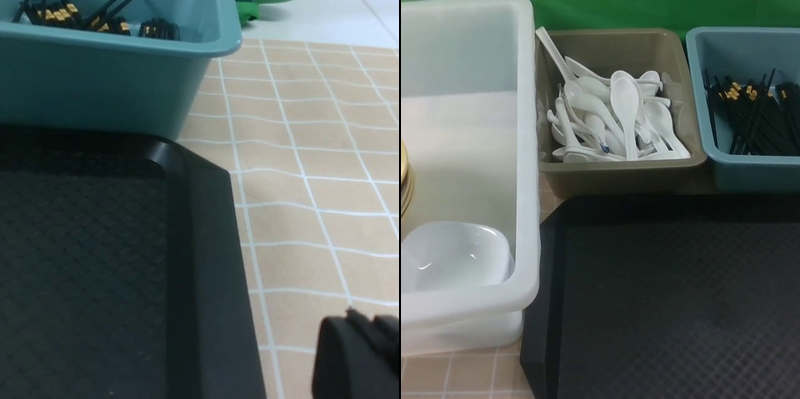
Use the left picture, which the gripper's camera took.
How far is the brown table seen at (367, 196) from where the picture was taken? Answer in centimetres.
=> 41 cm
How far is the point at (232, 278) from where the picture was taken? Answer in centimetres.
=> 29 cm
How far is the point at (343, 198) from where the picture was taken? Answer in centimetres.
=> 40 cm
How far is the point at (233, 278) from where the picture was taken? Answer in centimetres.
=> 29 cm
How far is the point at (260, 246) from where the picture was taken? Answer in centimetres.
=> 35 cm
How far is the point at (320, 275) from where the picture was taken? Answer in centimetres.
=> 34 cm
